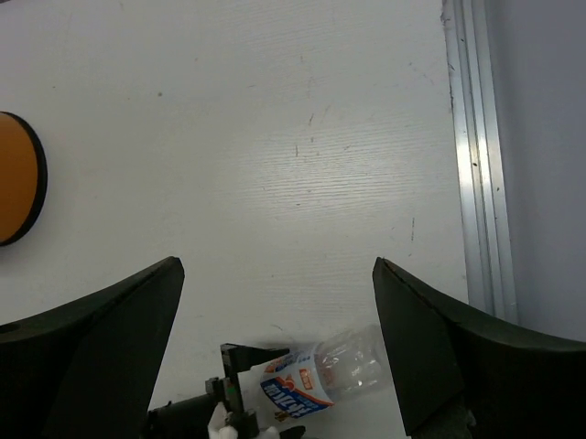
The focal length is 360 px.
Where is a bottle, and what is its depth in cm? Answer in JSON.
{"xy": [342, 368], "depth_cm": 44.4}
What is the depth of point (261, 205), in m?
0.476
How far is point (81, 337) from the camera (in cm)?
7.8
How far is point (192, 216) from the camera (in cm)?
50.6
